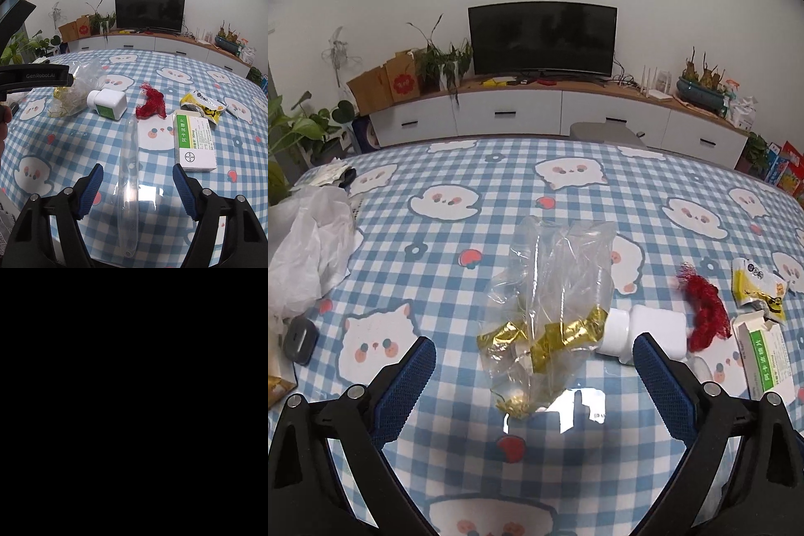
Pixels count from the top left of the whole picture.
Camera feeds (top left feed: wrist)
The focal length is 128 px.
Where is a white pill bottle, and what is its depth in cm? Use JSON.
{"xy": [108, 102], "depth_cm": 19.8}
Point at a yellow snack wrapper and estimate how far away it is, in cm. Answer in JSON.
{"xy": [204, 105], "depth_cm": 24.5}
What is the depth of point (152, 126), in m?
0.221
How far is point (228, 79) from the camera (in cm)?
34.3
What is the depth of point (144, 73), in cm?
31.9
